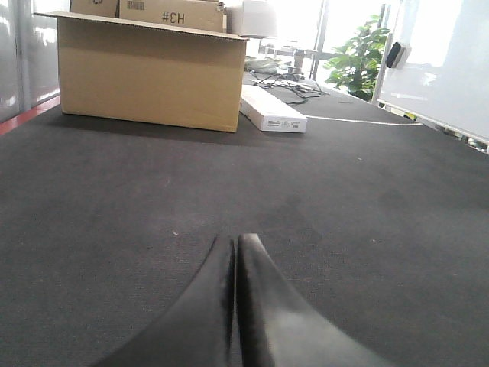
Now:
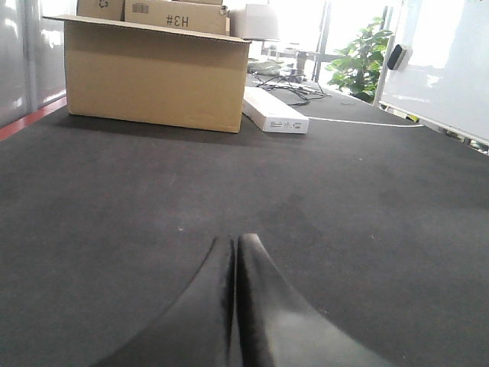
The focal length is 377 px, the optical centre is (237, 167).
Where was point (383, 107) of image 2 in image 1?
[381, 105]
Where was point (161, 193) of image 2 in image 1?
[156, 196]
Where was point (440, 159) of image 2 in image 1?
[440, 159]
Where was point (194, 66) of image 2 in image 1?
[190, 64]
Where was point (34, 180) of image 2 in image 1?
[23, 182]
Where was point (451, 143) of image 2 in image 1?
[450, 142]
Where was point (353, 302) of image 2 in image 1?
[355, 310]
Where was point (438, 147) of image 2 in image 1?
[438, 147]
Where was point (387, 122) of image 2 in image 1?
[386, 121]
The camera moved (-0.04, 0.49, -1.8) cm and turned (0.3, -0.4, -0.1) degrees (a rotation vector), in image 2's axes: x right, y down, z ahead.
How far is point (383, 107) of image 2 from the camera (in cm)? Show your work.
In image 1: (381, 105)
Lens distortion: small
With the camera's turn undone = (381, 105) rotated by (-0.3, 0.4, 0.1) degrees = (384, 107)
Shift in x = 384 - 383 = 1 px, too small to triangulate
Estimated depth ≈ 188.7 cm
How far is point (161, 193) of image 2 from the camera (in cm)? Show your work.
In image 1: (156, 196)
Lens distortion: small
With the camera's turn undone = (156, 196) rotated by (-0.3, 0.4, 0.1) degrees = (159, 198)
Shift in y = 198 - 193 = 5 px, too small to triangulate
Estimated depth ≈ 60.6 cm
